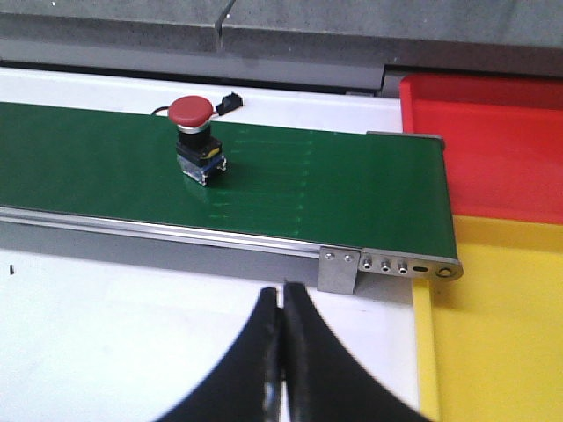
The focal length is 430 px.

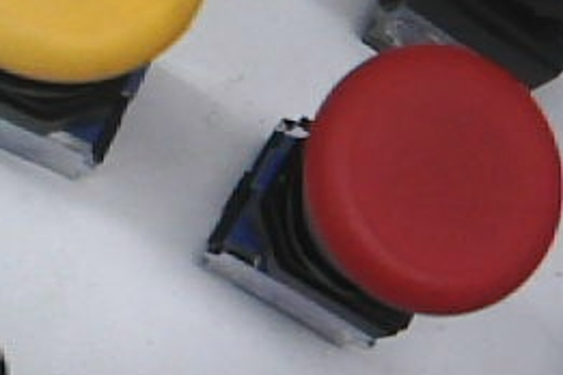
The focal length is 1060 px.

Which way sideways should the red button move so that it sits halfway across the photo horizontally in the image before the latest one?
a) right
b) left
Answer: a
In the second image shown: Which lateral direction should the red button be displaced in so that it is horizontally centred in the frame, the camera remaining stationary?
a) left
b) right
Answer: a
